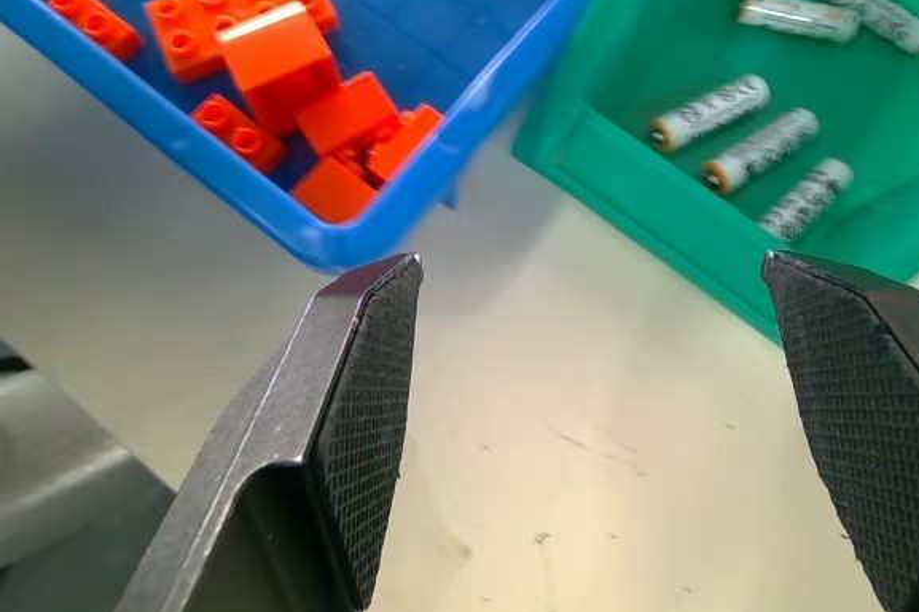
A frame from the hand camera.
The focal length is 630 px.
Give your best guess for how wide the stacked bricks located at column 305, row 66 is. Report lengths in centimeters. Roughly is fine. Around 3 cm.
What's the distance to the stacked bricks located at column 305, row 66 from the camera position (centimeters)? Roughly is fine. Around 20 cm.
